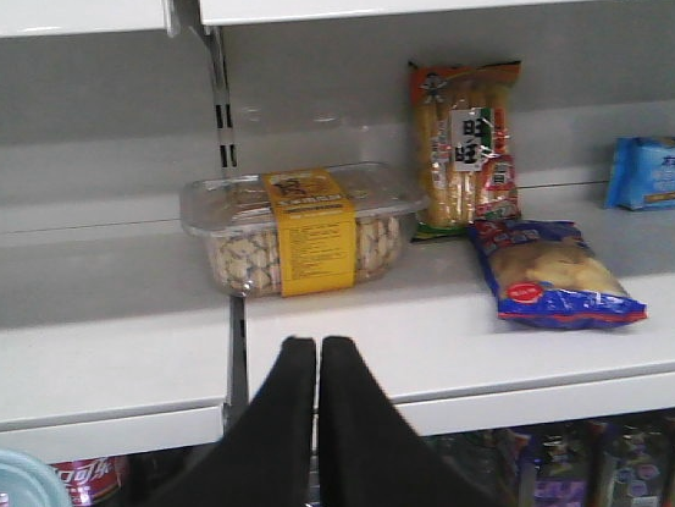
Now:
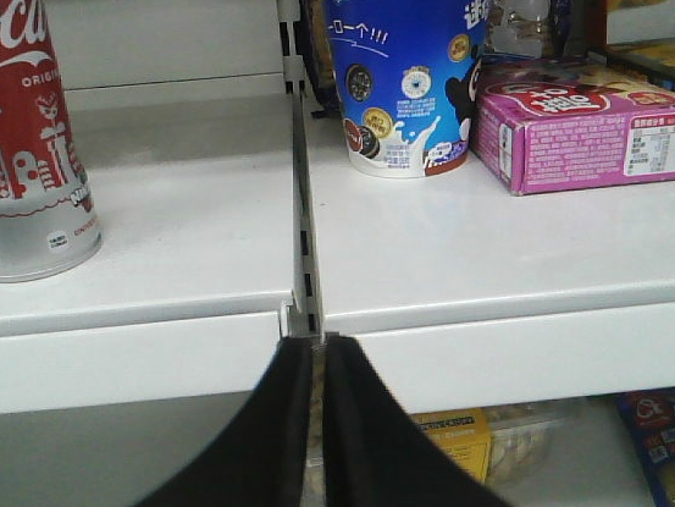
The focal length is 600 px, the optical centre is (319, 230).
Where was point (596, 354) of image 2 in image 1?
out of view
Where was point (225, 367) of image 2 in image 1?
[128, 11]
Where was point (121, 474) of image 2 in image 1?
[55, 291]
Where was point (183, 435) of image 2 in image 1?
[112, 270]
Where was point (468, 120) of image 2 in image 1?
out of view
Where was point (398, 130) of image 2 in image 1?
out of view
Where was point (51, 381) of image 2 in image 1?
[8, 17]
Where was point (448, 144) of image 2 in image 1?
out of view
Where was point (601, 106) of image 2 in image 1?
out of view
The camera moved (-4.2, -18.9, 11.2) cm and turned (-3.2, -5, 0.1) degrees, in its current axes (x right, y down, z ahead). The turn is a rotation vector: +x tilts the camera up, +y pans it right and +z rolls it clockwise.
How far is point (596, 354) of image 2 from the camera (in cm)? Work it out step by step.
In image 1: out of view, so can't triangulate
Estimated depth: about 20.1 cm
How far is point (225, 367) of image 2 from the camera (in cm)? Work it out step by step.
In image 1: (128, 11)
Lens distortion: small
With the camera's turn undone = (128, 11) rotated by (3.2, 5, -0.1) degrees = (180, -22)
Parallax in y = -22 - 367 = -389 px
Pixels from centre = -22 - 230 = -252 px
Depth = (focal length * move down - pixels from centre * move ahead) / parallax = (600 * (-18.9) - (-252) * 11.2) / (-389) = (-11340 - (-2822.4)) / (-389) = -8517.6 / (-389) = 21.9 cm
